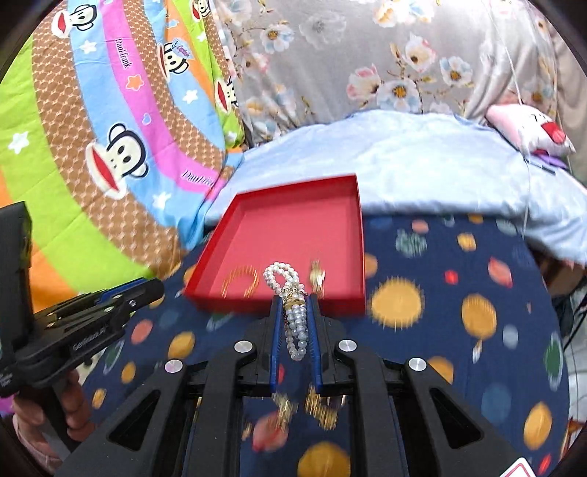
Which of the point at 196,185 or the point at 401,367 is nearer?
the point at 401,367

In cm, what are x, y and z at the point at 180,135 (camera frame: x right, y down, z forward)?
(-39.5, -38.5, 64.7)

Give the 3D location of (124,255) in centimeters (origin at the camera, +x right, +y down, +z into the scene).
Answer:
(-35.9, 1.8, 38.0)

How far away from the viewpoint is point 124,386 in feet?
0.703

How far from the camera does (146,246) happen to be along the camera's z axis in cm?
43.5

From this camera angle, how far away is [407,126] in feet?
2.554

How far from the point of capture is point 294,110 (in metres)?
1.027

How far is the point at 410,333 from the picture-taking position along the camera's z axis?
209 millimetres

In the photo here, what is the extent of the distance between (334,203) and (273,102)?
0.925 meters

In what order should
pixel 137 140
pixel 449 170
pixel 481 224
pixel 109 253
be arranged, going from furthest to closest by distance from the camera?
pixel 137 140 → pixel 449 170 → pixel 109 253 → pixel 481 224

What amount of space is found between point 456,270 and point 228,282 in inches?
13.41

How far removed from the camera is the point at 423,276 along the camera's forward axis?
26.4cm

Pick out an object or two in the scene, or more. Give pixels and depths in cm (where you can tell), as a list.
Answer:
- monkey-print blanket (92,128)
- red tray (349,306): 23.4 cm
- pearl bracelet (290,290)
- navy planet-print cloth (459,330): 18.8 cm

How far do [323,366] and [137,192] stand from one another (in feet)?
1.988

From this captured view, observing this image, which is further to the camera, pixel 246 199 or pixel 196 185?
pixel 196 185

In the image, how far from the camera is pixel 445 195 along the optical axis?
344 mm

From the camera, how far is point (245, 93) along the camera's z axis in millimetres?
983

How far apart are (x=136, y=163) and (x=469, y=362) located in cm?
77.0
